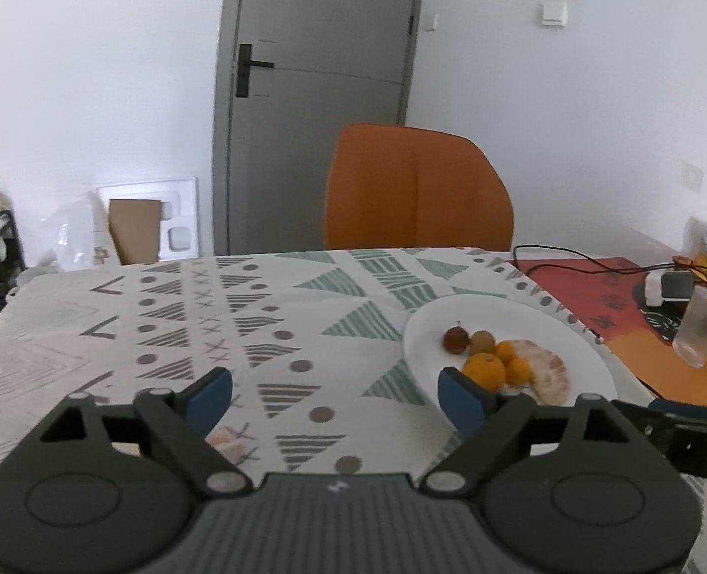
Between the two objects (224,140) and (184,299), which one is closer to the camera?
(184,299)

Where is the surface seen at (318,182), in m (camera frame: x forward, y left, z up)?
(1.702, 0.164, 0.488)

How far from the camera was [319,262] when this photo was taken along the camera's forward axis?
48.3 centimetres

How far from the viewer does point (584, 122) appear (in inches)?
32.66

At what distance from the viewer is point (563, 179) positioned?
0.944 metres

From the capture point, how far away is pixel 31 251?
50.44 inches

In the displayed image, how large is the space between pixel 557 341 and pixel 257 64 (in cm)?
152.2

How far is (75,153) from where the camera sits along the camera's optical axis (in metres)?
1.203

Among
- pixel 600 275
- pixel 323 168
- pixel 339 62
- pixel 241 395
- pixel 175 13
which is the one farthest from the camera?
pixel 323 168

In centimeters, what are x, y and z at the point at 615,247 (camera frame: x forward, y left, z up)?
(80.7, -69.3, 10.3)

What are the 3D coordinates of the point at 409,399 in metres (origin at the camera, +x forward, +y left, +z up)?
(0.293, -0.046, -0.092)

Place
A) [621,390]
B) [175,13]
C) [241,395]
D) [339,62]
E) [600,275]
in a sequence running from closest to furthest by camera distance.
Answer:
1. [241,395]
2. [621,390]
3. [600,275]
4. [175,13]
5. [339,62]

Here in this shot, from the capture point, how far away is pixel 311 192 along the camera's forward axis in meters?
1.715

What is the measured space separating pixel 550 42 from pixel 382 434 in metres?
1.201

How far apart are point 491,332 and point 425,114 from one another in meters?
1.452

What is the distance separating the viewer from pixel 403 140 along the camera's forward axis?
0.790 meters

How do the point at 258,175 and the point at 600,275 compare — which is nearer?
the point at 600,275

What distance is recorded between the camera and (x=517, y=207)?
1.140 meters

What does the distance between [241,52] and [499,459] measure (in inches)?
64.99

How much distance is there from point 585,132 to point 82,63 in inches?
72.74

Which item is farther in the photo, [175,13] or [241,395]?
[175,13]

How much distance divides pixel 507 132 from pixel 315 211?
0.970 m

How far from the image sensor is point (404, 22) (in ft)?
4.739
